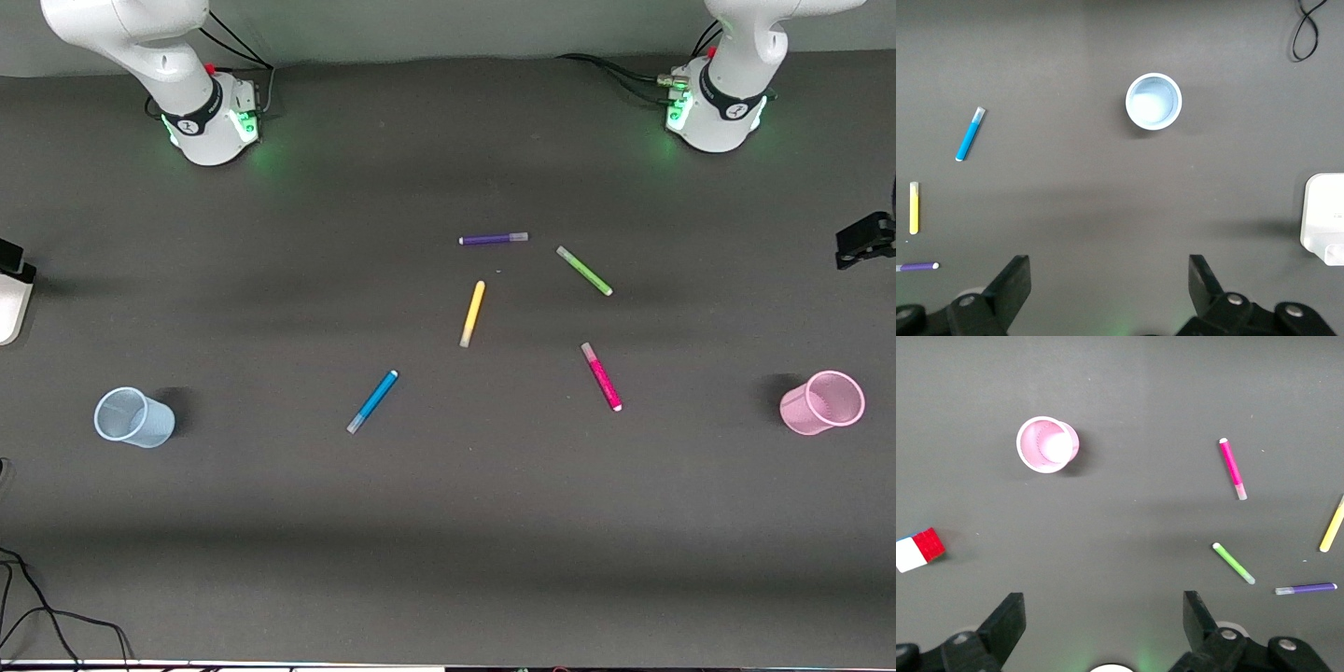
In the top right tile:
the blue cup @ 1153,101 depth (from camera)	0.511 m
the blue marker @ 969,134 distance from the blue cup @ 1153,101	0.399 m
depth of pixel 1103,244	0.621 m
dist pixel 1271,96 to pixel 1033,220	0.565 m
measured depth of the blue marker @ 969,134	0.582 m
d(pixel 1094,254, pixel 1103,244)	0.036 m
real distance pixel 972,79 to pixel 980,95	0.037 m
